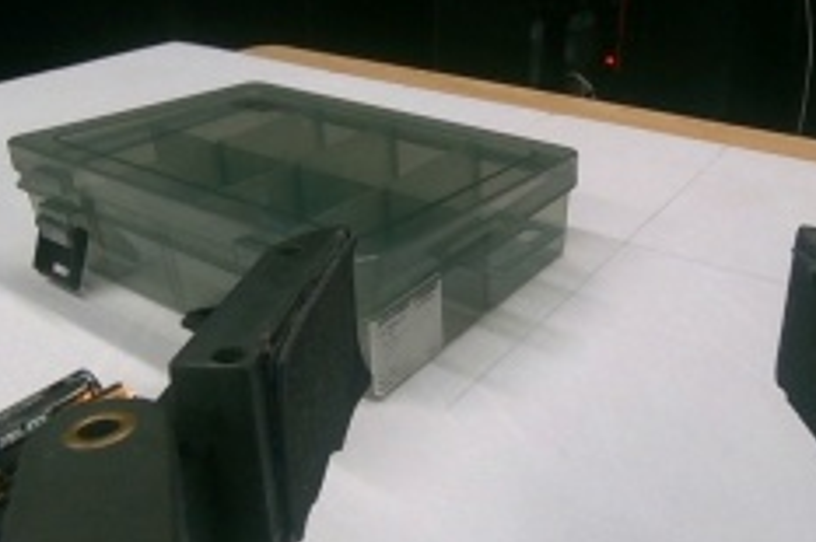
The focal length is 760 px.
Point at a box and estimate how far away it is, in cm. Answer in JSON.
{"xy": [183, 183], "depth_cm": 26.8}
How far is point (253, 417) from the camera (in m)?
0.07
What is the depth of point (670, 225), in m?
0.36
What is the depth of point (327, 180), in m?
0.31
